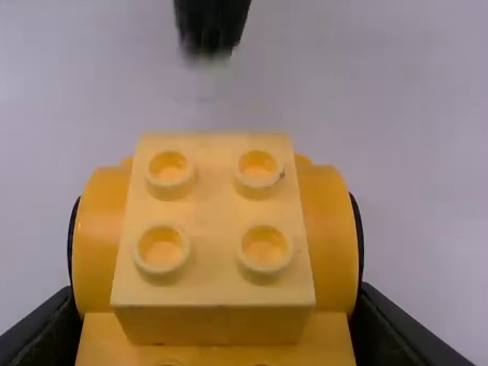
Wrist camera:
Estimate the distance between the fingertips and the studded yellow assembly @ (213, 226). 33 mm
